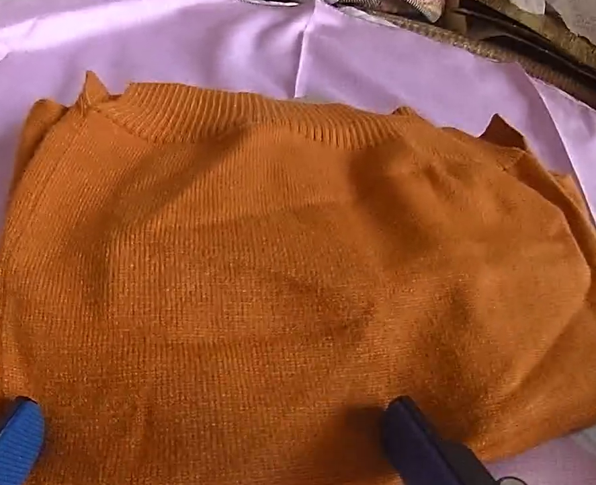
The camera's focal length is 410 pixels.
[request] How far away does the half-folded orange sweater located at (285, 284) sit from the point where this was shot? [inches] Reply in plain English.
[reply] About 4.9 inches.
[request] Give me the depth of point (385, 474). [inches] Reply in plain English.
[reply] Approximately 3.7 inches.
[request] Range to point (14, 210)? [inches] Reply in plain English.
[reply] 4.7 inches from the camera.
